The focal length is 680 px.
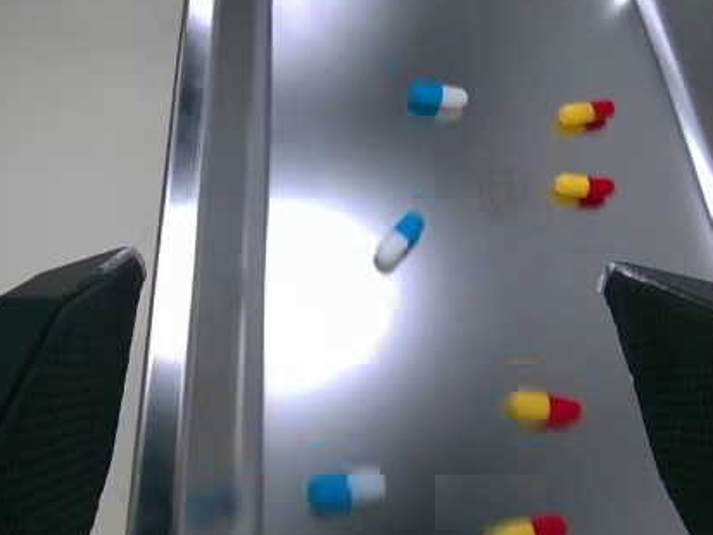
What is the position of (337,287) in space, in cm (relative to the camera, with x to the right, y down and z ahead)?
(-0.6, 0.6, 20.4)

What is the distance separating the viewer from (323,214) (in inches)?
8.42

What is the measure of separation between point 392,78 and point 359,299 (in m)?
0.089

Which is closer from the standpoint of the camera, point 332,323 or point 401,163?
point 332,323

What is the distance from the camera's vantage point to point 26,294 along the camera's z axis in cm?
7.5

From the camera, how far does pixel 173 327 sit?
167 mm

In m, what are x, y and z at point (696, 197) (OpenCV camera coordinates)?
(0.119, -0.025, 0.239)

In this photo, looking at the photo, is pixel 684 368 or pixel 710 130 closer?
pixel 684 368

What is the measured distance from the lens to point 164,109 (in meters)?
0.225

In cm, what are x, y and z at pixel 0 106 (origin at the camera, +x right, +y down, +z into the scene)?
(-12.0, -5.4, 21.8)

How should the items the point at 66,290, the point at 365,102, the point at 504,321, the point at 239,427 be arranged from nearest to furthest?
the point at 66,290, the point at 239,427, the point at 504,321, the point at 365,102

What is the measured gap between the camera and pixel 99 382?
0.082 metres

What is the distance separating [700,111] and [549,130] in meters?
0.061

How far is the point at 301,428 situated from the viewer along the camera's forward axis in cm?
18.4

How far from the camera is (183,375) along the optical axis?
0.534 feet

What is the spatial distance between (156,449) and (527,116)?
171 millimetres

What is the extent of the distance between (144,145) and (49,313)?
0.519 ft

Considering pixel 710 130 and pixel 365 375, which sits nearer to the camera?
pixel 365 375

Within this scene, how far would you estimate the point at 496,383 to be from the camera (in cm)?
19.7

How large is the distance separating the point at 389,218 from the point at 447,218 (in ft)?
0.064

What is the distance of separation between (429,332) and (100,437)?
0.130m

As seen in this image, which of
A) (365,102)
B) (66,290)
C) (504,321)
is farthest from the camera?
(365,102)

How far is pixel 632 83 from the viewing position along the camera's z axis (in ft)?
0.851
